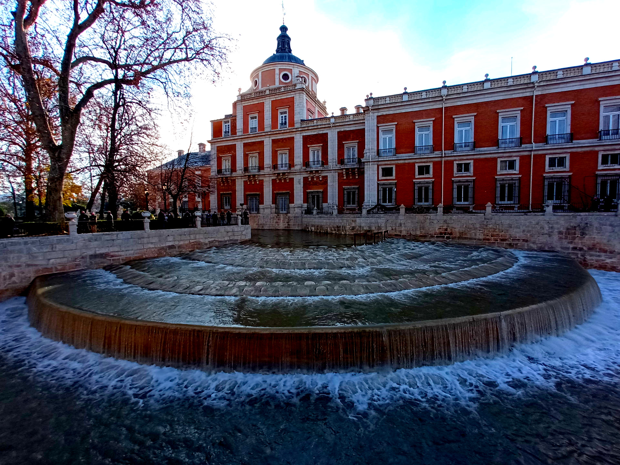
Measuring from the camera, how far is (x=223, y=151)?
111 ft

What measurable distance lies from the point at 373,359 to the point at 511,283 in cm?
584

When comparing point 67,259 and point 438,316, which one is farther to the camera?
point 67,259

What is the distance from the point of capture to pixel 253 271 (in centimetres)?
1023

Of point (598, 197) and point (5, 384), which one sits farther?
point (598, 197)

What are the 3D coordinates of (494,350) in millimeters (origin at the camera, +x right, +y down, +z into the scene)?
(3336, 2139, 5594)

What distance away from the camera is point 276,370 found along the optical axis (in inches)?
196

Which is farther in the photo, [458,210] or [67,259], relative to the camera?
[458,210]

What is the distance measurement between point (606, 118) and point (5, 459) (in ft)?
95.6

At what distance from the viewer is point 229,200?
110 ft

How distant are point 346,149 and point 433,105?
820cm

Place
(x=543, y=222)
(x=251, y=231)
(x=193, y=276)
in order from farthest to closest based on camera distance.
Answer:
(x=251, y=231) → (x=543, y=222) → (x=193, y=276)

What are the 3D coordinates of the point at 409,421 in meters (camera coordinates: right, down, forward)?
(1.30, 2.48, 4.06)

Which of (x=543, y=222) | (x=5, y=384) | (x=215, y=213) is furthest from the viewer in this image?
(x=215, y=213)

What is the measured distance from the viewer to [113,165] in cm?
1571

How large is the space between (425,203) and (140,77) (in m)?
20.2

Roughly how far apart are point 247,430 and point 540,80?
2640 cm

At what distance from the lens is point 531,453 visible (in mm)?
3545

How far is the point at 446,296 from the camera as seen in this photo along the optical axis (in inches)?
288

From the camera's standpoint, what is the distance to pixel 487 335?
221 inches

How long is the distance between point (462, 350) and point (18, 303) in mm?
11666

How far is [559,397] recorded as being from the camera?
4531 mm

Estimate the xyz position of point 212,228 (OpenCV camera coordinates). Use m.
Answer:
(-5.46, -0.23, 17.34)
